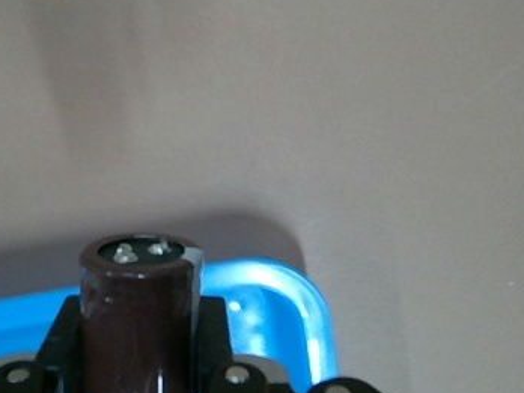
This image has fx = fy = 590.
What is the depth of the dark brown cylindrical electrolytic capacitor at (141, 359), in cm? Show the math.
Physical size ≈ 2.5 cm
Edge pixels: (83, 359), (191, 359)
Apparent size = 191 - 83 = 108 px
Depth = focal length * physical size / apparent size = 590 * 2.5 / 108 = 13.7 cm
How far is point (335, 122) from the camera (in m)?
0.277
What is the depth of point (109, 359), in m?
0.132
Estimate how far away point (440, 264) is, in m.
0.293
